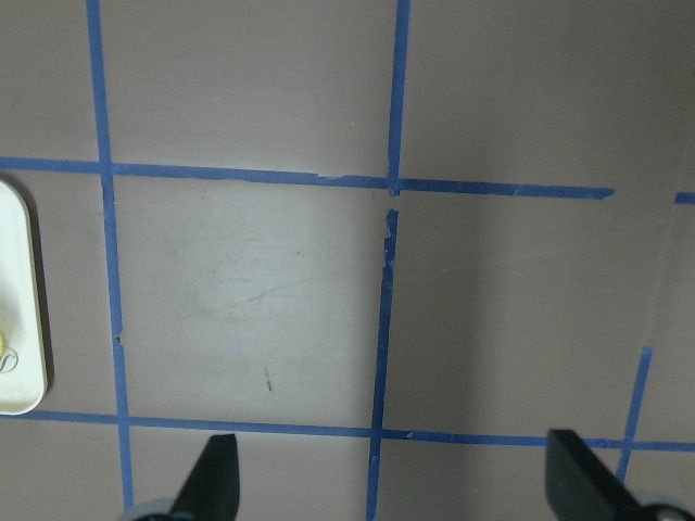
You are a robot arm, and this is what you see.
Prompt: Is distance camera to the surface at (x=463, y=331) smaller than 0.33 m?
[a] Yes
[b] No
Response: [b] No

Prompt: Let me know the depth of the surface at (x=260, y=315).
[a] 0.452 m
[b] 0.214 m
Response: [a] 0.452 m

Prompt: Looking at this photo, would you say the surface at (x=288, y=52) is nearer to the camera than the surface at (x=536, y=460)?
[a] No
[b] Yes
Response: [b] Yes

